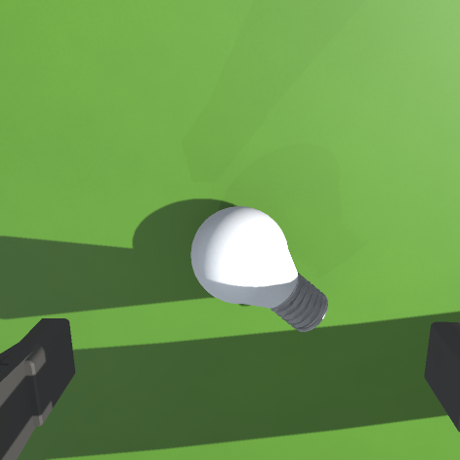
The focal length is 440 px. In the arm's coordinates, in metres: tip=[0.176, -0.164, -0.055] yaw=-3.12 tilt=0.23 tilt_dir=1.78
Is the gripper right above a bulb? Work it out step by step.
Bulb: pixel (254, 267)
Going straight down, the gripper lands at: (245, 301)
Error right in the image ~ 0.002 m
Error up in the image ~ 0.015 m
Image right, in the arm's axes = (cos(yaw), sin(yaw)) = (cos(-3.12), sin(-3.12)) = (-1.000, -0.022)
Image up, in the arm's axes = (-sin(yaw), cos(yaw)) = (0.022, -1.000)
Move = error right * image right + error up * image up = 0.002 * (-1.000, -0.022) + 0.015 * (0.022, -1.000) = (-0.002, -0.015) m
Target = tip + move = (0.176, -0.164) + (-0.002, -0.015) = (0.174, -0.179) m
Distance to move = sqrt((-0.002)**2 + (-0.015)**2) = 0.015 m
Lined up (within 0.02 m)? 0.015 < 0.02, so yes
